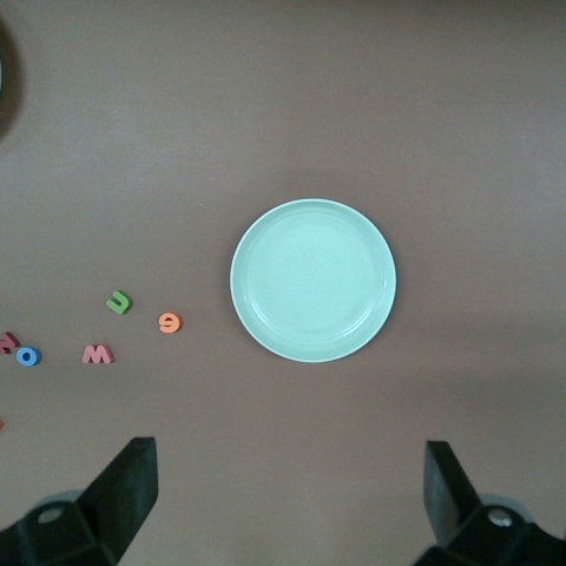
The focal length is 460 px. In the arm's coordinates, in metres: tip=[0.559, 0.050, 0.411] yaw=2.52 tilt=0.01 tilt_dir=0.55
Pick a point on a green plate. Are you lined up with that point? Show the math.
Green plate: pixel (313, 280)
Going straight down, the gripper lands at: (314, 291)
Offset right in the image ≈ -0.001 m
Offset up in the image ≈ 0.015 m
Image right, in the arm's axes = (cos(yaw), sin(yaw)) = (cos(2.52), sin(2.52)) = (-0.813, 0.582)
Image up, in the arm's axes = (-sin(yaw), cos(yaw)) = (-0.582, -0.813)
Move = offset right × image right + offset up × image up = -0.001 × (-0.813, 0.582) + 0.015 × (-0.582, -0.813) = (-0.008, -0.013) m
New position = tip + move = (0.559, 0.050) + (-0.008, -0.013) = (0.551, 0.037) m
Distance to move = √((-0.008)² + (-0.013)²) = 0.015 m
Lined up (within 0.02 m)? 0.015 < 0.02, so yes
